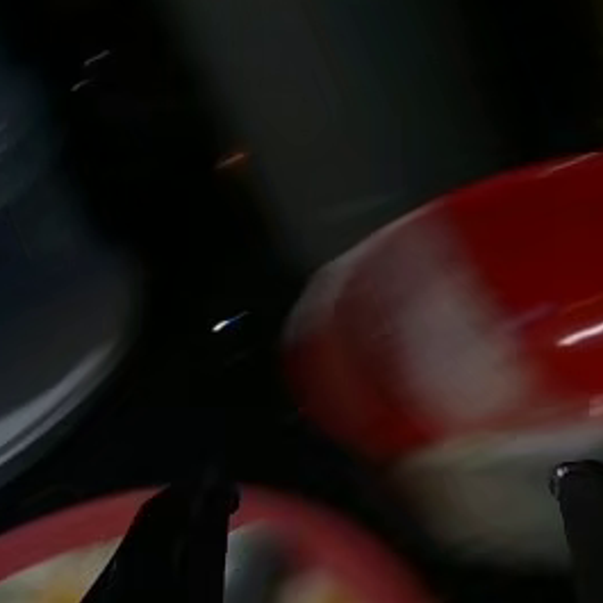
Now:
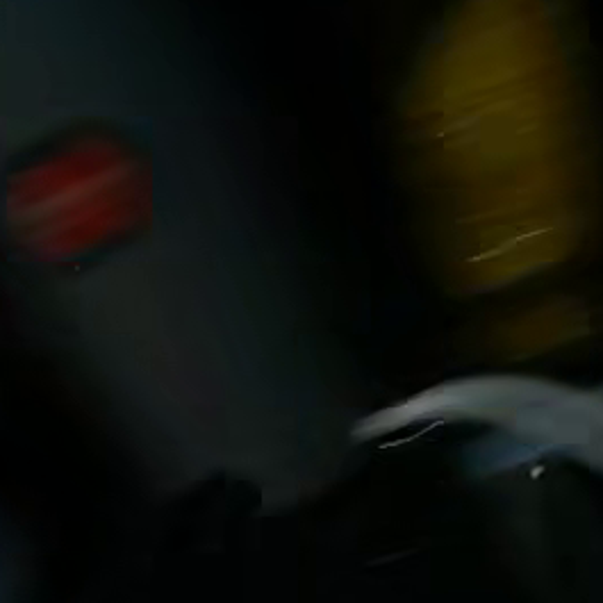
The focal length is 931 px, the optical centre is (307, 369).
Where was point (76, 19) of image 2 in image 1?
out of view
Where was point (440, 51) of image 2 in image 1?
out of view
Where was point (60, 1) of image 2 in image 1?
out of view
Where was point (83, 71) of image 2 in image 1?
out of view
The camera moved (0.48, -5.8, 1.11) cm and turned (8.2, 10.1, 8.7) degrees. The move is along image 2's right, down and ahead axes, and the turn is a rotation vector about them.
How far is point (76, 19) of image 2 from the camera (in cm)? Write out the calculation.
Match in image 1: out of view, so can't triangulate
Estimated depth ≈ 29.0 cm
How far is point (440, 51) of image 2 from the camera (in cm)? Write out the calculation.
Match in image 1: out of view, so can't triangulate
Estimated depth ≈ 37.3 cm
